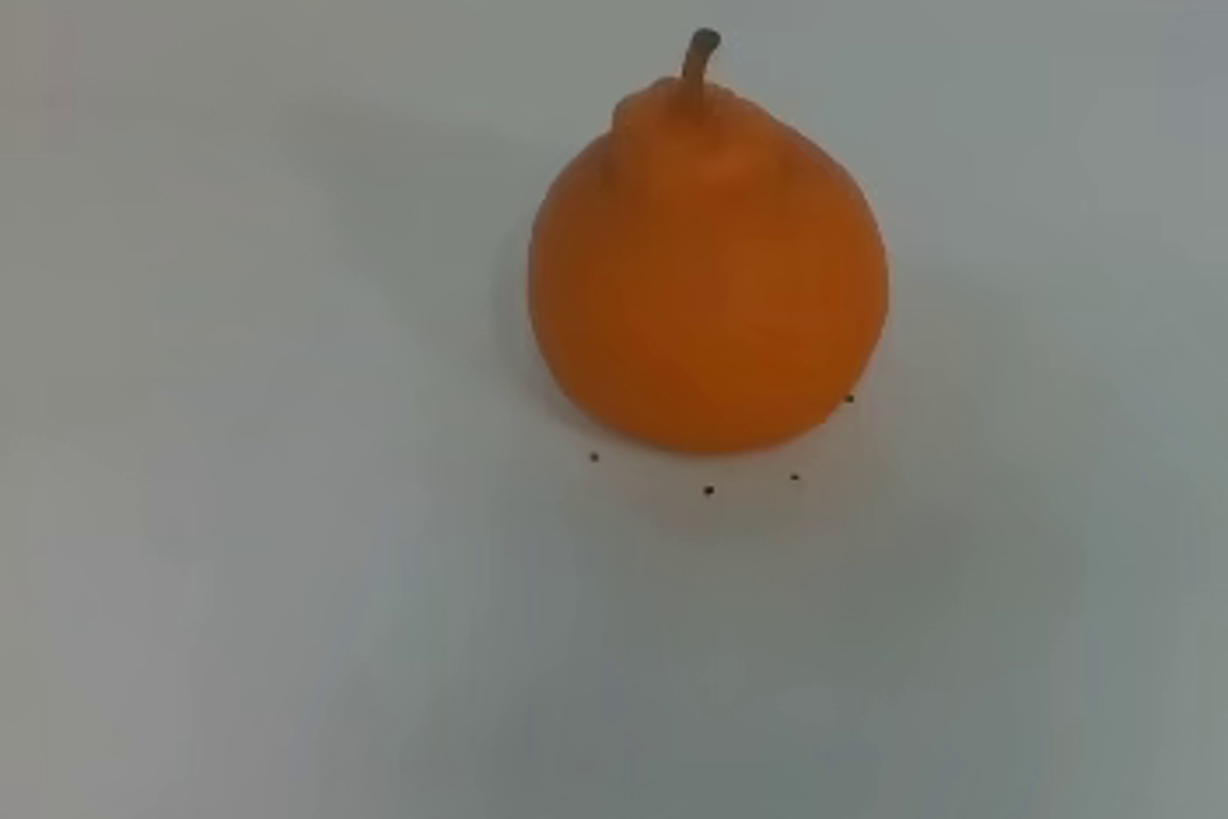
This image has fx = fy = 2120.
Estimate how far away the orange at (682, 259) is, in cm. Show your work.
True span ≈ 8.2 cm
Edge pixels: (579, 151), (830, 415)
Apparent span = √((830 - 579)² + (415 - 151)²) = 364 px
Depth = focal length × true span / apparent span = 2120 × 8.2 / 364 = 47.8 cm
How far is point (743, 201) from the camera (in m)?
0.46
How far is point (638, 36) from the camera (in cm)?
60.8
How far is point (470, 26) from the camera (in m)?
0.61
